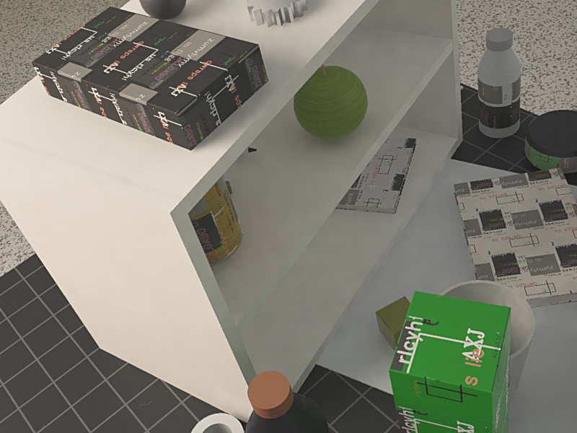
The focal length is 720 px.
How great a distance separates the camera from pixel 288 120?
0.760m

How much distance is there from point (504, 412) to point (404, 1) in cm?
46.3

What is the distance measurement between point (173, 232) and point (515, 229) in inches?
16.94

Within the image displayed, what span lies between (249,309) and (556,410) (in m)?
0.291

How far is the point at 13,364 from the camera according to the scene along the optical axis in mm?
809

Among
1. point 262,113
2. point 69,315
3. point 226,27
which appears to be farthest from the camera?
point 69,315

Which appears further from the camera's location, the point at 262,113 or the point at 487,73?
the point at 487,73

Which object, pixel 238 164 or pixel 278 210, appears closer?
pixel 278 210

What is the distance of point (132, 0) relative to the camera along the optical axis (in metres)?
0.708

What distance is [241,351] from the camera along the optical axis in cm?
60.0

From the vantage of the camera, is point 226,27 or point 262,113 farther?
point 226,27

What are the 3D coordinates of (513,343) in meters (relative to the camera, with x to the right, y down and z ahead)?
(0.200, 0.113, 0.644)

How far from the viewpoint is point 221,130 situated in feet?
1.735

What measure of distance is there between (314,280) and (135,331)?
0.204m

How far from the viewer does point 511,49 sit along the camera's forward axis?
0.837 metres

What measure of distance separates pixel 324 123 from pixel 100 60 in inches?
8.60

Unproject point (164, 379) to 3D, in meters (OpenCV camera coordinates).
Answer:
(-0.128, 0.168, 0.747)

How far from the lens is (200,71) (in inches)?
20.69

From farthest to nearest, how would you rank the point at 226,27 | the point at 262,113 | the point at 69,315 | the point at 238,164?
the point at 69,315, the point at 238,164, the point at 226,27, the point at 262,113

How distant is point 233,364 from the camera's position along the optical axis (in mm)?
607

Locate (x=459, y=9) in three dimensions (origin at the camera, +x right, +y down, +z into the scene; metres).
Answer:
(0.630, -0.760, 2.658)

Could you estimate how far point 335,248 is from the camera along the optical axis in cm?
81.5

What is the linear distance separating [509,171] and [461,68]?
5.364 ft
